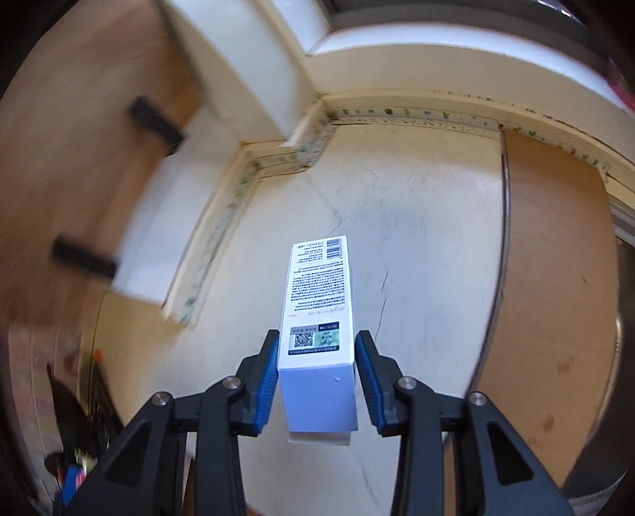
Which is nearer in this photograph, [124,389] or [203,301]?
[203,301]

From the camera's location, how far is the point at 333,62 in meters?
0.242

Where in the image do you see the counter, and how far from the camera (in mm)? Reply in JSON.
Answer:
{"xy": [417, 238], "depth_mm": 213}

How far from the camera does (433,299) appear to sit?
0.190m

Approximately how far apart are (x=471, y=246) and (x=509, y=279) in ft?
0.155

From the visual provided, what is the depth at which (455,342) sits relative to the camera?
17.1 cm

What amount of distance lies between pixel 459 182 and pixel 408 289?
12.9 cm

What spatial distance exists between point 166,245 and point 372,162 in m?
0.277

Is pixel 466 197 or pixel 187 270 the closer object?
pixel 466 197

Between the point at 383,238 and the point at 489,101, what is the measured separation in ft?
0.781

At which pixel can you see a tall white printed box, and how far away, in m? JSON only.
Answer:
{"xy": [318, 294], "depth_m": 0.118}

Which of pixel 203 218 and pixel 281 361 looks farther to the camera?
pixel 203 218

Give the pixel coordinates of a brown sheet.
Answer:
[556, 278]

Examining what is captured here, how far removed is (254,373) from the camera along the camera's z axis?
82 millimetres

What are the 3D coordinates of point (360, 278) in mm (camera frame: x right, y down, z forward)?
(40, 6, 224)

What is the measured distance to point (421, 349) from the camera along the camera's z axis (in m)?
0.181

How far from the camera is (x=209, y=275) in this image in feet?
1.023

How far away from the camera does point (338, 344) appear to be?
95 mm

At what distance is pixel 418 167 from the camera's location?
236 millimetres

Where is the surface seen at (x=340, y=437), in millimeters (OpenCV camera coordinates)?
(10, 78, 95)
